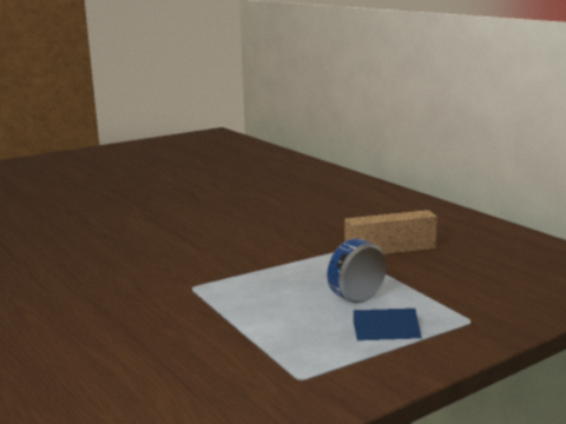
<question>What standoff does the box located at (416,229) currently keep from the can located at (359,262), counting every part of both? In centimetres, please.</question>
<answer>11.6 cm</answer>
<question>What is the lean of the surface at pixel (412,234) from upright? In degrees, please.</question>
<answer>0 deg</answer>
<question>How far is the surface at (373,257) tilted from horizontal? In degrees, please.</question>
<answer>90 deg</answer>
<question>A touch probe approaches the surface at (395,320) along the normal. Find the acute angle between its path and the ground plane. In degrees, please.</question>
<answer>71 deg</answer>
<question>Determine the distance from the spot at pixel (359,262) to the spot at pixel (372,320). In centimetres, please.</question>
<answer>8.9 cm</answer>
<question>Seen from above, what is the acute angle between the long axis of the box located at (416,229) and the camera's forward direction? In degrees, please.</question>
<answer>77 deg</answer>
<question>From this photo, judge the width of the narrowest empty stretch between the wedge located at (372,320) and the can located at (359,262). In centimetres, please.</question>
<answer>3.9 cm</answer>
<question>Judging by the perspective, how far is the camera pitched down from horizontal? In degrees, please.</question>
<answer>18 deg</answer>
